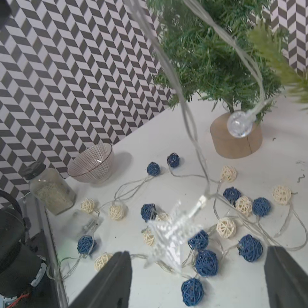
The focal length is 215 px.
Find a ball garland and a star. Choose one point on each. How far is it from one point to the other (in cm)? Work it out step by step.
Ball garland: at (204, 263), depth ~ 28.8 cm
Star: at (172, 231), depth ~ 35.4 cm
Offset across the image ~ 4.5 cm
Depth offset = 35.4 - 28.8 = 6.6 cm
Straight-line distance = sqrt(offset across the image**2 + depth offset**2) = sqrt(4.5**2 + 6.6**2) = 8.0 cm
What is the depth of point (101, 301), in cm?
6.4
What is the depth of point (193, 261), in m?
0.306
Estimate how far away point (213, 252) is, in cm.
29.9
